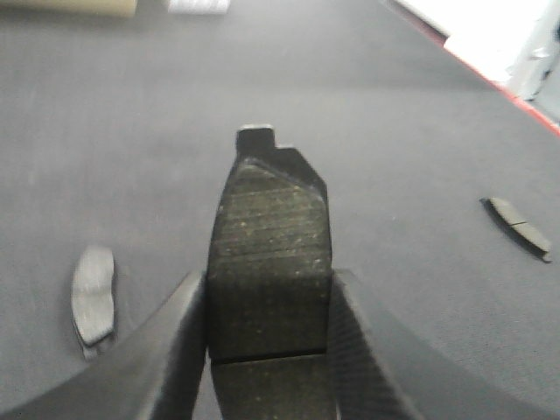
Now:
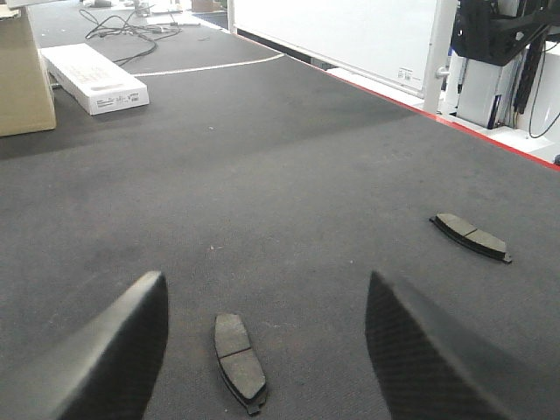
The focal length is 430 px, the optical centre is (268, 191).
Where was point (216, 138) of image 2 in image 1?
[288, 63]
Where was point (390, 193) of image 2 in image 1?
[448, 164]
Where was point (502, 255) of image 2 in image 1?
[543, 253]
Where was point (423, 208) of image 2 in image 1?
[478, 187]
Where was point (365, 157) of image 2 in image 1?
[432, 121]
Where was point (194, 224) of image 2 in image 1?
hidden
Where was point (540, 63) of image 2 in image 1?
out of view
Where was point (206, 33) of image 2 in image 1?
out of view
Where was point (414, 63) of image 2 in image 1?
[511, 36]
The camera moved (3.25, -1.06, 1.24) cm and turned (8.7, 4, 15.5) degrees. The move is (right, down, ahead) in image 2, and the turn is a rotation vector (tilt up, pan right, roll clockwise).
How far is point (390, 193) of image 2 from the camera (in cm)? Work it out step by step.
In image 1: (448, 164)
Lens distortion: small
Without the rotation = (448, 164) rotated by (-8.7, -4, -15.5) degrees = (408, 187)
Shift in x = 408 − 390 = 18 px
Pixels from centre = 408 − 268 = 140 px
Depth = (focal length × move right − pixels from centre × move ahead) / shift = (430 × 3.25 − 140 × 1.24) / 18 = (1397.5 − 173.6) / 18 = 1223.9 / 18 = 68.0 cm
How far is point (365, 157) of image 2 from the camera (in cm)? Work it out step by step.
In image 1: (432, 121)
Lens distortion: small
Without the rotation = (432, 121) rotated by (-8.7, -4, -15.5) degrees = (381, 151)
Shift in x = 381 − 365 = 16 px
Pixels from centre = 381 − 268 = 113 px
Depth = (focal length × move right − pixels from centre × move ahead) / shift = (430 × 3.25 − 113 × 1.24) / 16 = (1397.5 − 140.12) / 16 = 1257.38 / 16 = 78.6 cm
